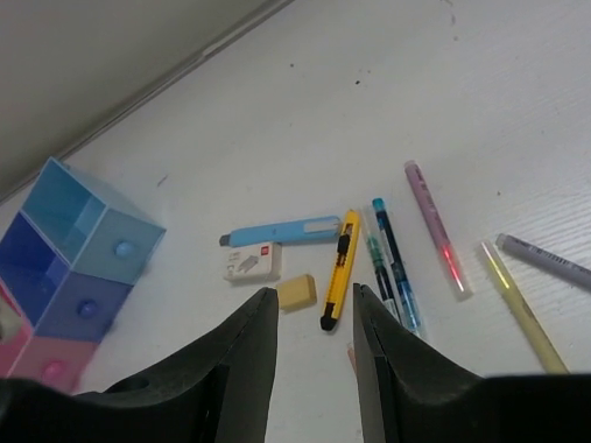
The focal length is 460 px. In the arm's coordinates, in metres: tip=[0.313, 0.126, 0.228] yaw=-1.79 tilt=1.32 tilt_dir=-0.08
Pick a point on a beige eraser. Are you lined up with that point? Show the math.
Beige eraser: pixel (296, 294)
Where the gripper would land if lowered straight down: (476, 366)
Error right in the picture ≈ -0.137 m
Error up in the picture ≈ 0.069 m
Picture right, in the arm's axes = (cos(yaw), sin(yaw)) = (cos(-1.79), sin(-1.79)) = (-0.217, -0.976)
Picture up, in the arm's axes = (-sin(yaw), cos(yaw)) = (0.976, -0.217)
Move = error right × picture right + error up × picture up = -0.137 × (-0.217, -0.976) + 0.069 × (0.976, -0.217) = (0.097, 0.119) m
Target = tip + move = (0.313, 0.126) + (0.097, 0.119) = (0.410, 0.245) m
Length of the move = √(0.097² + 0.119²) = 0.154 m
Lined up (within 0.02 m)? 0.154 ≥ 0.02, so no
